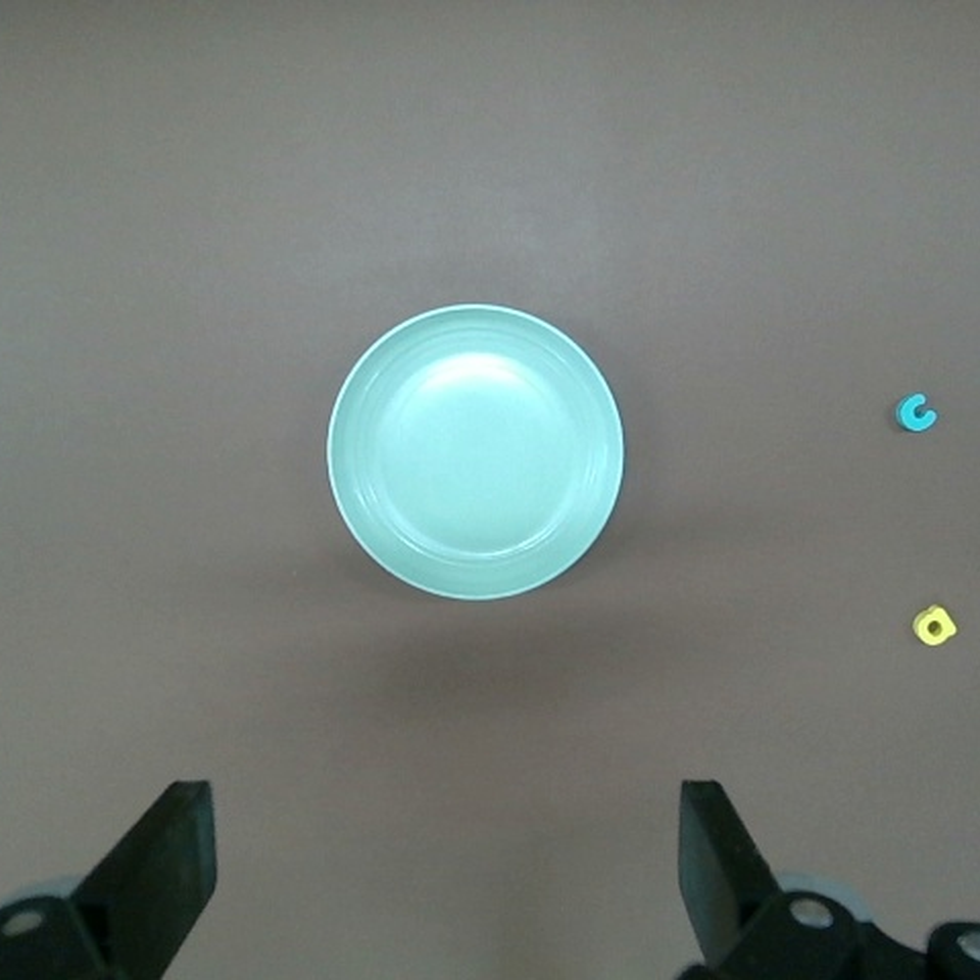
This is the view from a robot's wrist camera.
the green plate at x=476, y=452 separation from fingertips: 40 cm
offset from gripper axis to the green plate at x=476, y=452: left 1 cm, up 6 cm
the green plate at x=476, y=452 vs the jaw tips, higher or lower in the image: higher
